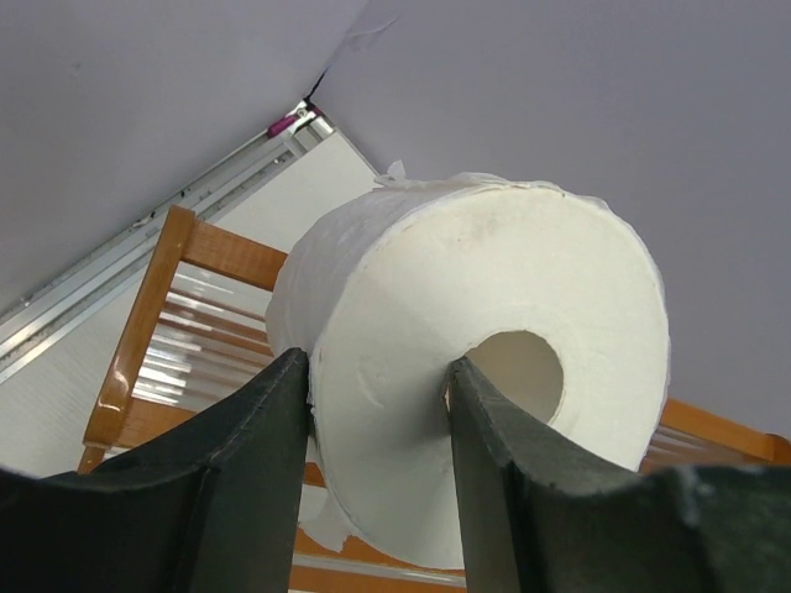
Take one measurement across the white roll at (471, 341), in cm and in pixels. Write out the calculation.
True size ≈ 10.0 cm
Endpoints: (316, 429), (643, 245)
Size in pixels = √((643 − 316)² + (429 − 245)²) = 375 px
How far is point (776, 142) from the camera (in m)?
0.39
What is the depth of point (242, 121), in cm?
54.1
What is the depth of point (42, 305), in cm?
48.3
